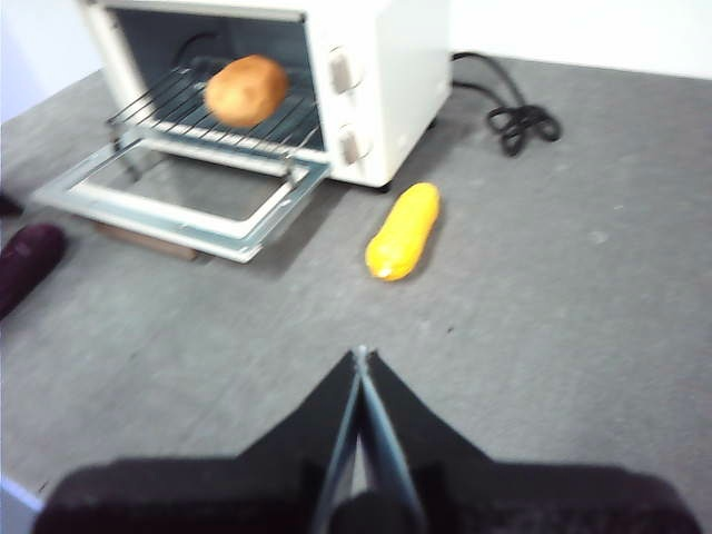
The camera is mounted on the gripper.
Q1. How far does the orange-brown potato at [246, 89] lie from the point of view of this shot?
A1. 0.497 meters.

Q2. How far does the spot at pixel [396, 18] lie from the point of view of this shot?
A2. 0.448 meters.

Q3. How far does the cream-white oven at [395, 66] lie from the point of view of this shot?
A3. 0.472 meters.

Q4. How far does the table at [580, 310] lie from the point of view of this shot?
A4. 0.426 meters.

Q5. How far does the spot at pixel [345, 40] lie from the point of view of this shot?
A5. 0.434 meters.

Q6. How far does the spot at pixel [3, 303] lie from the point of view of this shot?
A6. 0.478 meters.

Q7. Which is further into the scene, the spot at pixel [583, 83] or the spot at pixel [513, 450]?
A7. The spot at pixel [583, 83].

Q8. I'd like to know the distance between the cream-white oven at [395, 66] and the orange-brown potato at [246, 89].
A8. 0.149 meters.

